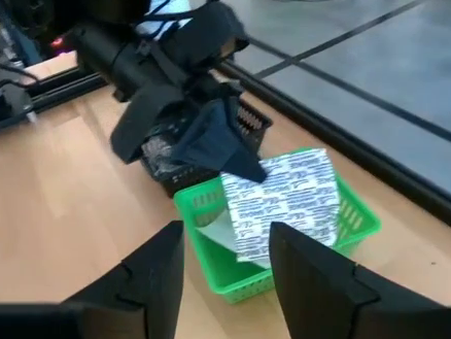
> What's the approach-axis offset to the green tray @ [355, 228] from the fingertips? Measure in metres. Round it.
0.18 m from the fingertips.
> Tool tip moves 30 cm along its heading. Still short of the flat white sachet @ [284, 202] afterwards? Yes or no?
no
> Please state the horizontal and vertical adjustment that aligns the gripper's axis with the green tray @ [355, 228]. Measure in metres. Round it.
The sideways and vertical offset from the gripper's axis to the green tray @ [355, 228] is 0.13 m to the right and 0.09 m down.
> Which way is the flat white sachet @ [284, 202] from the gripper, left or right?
Pretty sure it's right.
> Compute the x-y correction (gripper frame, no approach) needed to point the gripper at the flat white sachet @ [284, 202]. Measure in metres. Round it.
It's 0.06 m to the right and 0.06 m down in the gripper's frame.
